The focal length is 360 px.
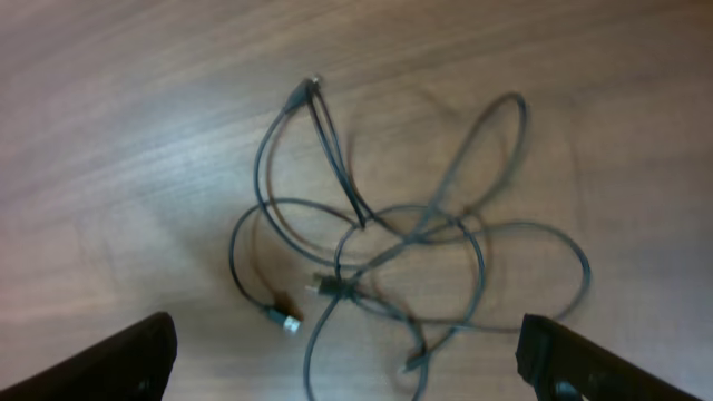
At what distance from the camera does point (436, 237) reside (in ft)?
0.916

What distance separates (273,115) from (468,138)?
16.5cm

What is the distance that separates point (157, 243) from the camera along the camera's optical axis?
1.179ft

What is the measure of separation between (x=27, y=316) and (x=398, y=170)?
1.536ft

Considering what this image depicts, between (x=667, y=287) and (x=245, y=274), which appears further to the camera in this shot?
(x=245, y=274)

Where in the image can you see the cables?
[401,245]

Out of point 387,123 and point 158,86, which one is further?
point 158,86

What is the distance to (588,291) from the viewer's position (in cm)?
25.0

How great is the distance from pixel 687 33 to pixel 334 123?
24.3 centimetres

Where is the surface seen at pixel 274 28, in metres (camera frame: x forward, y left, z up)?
(0.313, 0.068, 0.149)

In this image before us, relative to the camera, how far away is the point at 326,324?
12.16 inches

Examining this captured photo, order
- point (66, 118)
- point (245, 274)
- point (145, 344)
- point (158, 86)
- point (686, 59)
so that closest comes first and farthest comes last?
point (145, 344) → point (686, 59) → point (245, 274) → point (158, 86) → point (66, 118)

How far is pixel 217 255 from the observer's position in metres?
0.339

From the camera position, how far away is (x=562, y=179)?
0.252 meters

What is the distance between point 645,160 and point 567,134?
0.166 feet

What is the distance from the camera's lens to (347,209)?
30.0 cm

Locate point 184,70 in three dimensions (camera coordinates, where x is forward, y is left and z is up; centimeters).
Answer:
(34.3, 16.1, 12.3)

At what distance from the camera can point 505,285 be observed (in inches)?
10.46
